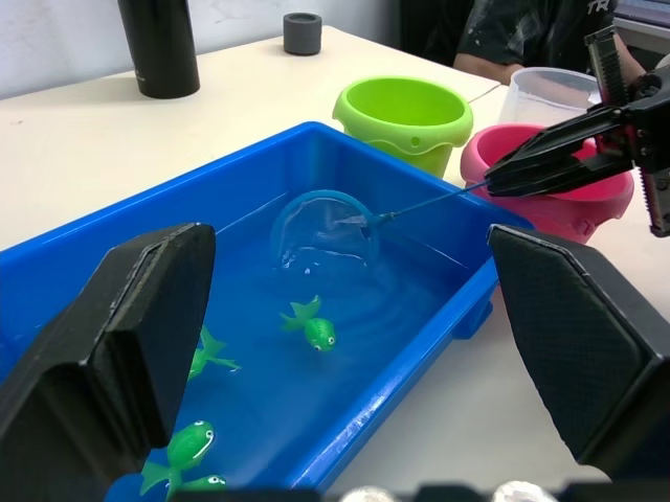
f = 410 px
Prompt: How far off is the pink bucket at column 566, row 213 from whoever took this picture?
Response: About 24.0 cm.

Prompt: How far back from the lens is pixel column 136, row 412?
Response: About 6.4 cm.

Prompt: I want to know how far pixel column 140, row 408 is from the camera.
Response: About 6.5 cm.

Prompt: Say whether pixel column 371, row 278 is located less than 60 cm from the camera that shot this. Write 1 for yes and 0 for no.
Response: 1

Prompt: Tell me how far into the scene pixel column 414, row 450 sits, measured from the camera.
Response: About 20.5 cm.

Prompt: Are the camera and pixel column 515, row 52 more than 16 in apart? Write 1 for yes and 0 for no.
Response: 1

